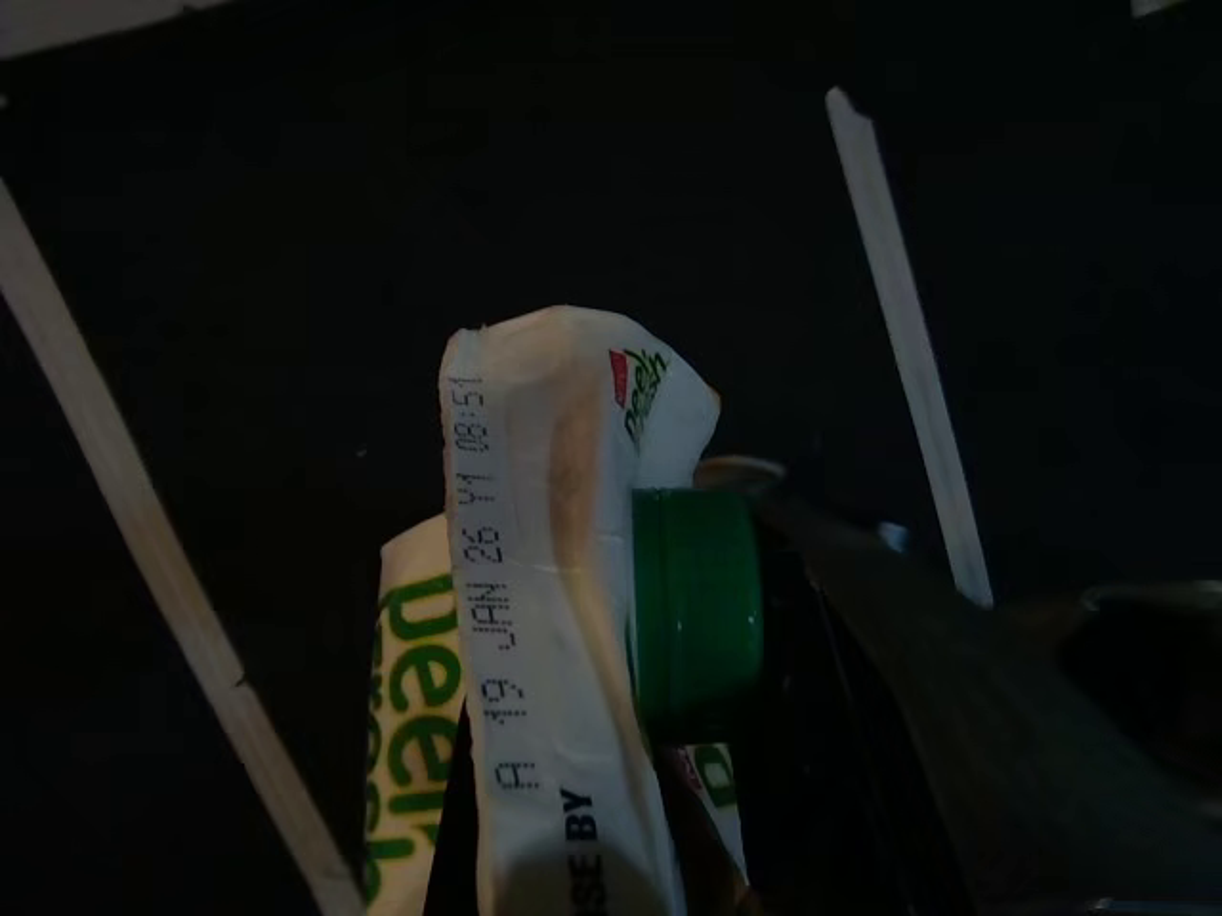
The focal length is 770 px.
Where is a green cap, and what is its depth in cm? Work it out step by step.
Location: (694, 539)
Endpoints: (698, 491), (698, 741)
Size in pixels = 741 - 491 = 250 px
Real size ~ 2.6 cm
Distance = focal length * real size / size in pixels = 770 * 2.6 / 250 = 8.0 cm
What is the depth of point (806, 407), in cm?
65.9
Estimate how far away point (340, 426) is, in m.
0.574
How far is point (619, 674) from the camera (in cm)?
7.0
